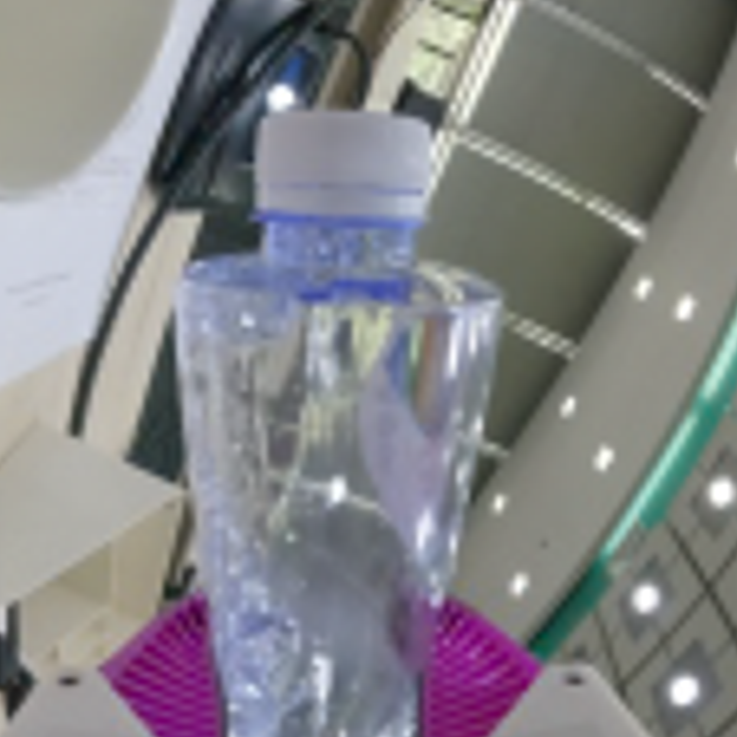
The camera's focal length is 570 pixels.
How far is it from the spot at pixel x=172, y=251 over to the spot at pixel x=642, y=681 in millimeters?
3040 millimeters or so.

camera to the spot at pixel x=296, y=251 distance pls
I need it in millimeters.
Close to 96 millimeters.

Please estimate how far the spot at pixel x=283, y=479 lies from the spot at pixel x=3, y=635. I need it in millimeters.
About 278 millimeters apart.

please estimate depth for the spot at pixel x=3, y=635
I need it in millimeters.
243 millimeters, roughly.

What is the true 3D distance from the spot at pixel x=498, y=16 to the spot at pixel x=590, y=720 in millimeters?
The distance is about 5105 millimeters.

Quick sanity check: the spot at pixel x=642, y=681 more than 1000 millimeters out from the camera?
yep

How far does the spot at pixel x=498, y=16 lie from the point of view of this shot in millimeters?
4047 millimeters from the camera.

